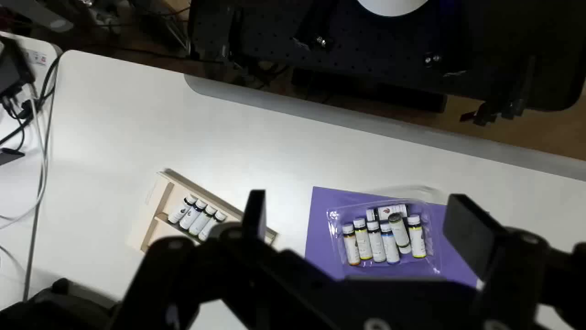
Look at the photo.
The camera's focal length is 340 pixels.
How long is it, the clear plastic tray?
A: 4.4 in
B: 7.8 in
B: 7.8 in

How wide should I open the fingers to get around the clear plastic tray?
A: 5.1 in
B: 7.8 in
A: 5.1 in

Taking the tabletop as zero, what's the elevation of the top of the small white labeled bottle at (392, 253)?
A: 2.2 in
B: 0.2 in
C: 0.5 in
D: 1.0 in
D: 1.0 in

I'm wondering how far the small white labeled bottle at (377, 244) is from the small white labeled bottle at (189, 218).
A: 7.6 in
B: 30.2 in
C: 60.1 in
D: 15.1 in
D: 15.1 in

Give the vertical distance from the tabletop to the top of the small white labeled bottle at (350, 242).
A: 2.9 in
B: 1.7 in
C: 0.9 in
C: 0.9 in

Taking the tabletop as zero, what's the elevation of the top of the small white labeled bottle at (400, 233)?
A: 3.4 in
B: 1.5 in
B: 1.5 in

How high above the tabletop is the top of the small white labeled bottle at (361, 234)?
1.0 in.

